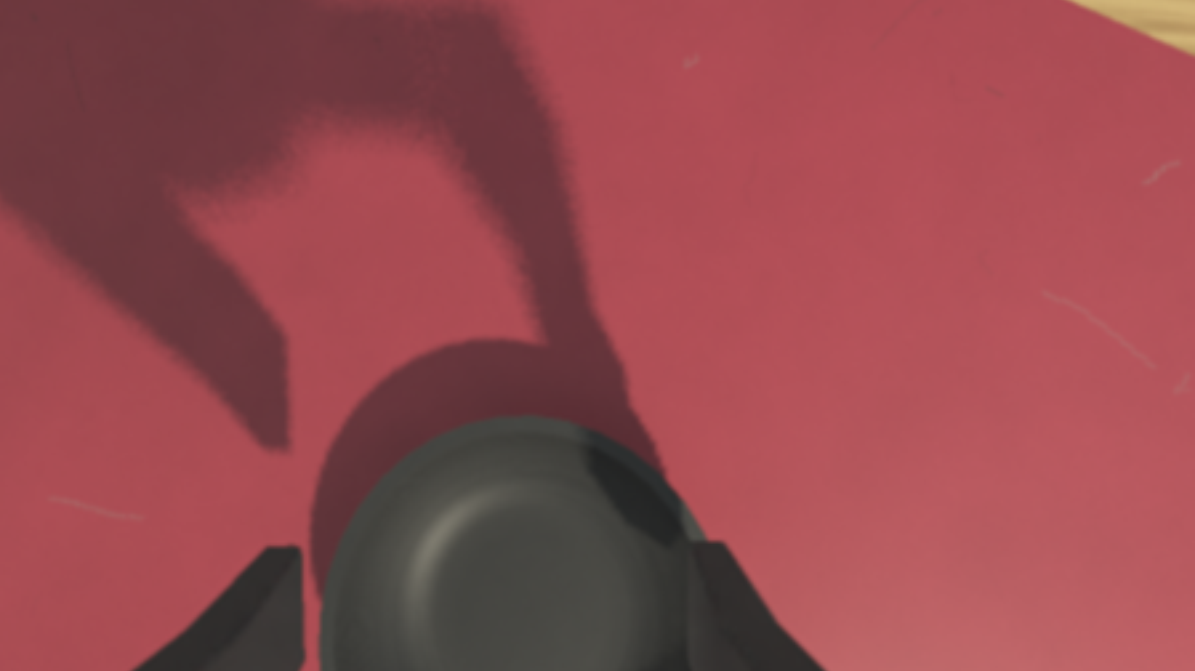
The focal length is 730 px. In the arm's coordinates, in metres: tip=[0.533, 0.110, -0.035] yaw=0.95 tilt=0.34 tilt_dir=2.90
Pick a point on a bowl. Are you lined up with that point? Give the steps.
Bowl: at (517, 648)
Spot straight below the gripper: (527, 568)
Error right in the image ≈ -0.003 m
Error up in the image ≈ -0.015 m
Image right, in the arm's axes = (cos(yaw), sin(yaw)) = (cos(0.95), sin(0.95)) = (0.582, 0.813)
Image up, in the arm's axes = (-sin(yaw), cos(yaw)) = (-0.813, 0.582)
Move = error right · image right + error up · image up = -0.003 · (0.582, 0.813) + (-0.015) · (-0.813, 0.582) = (0.010, -0.011) m
Goal = tip + move = (0.533, 0.110) + (0.010, -0.011) = (0.543, 0.099) m
Length of the move = √(0.010² + (-0.011)²) = 0.015 m
Lined up (within 0.02 m)? 0.015 < 0.02, so yes
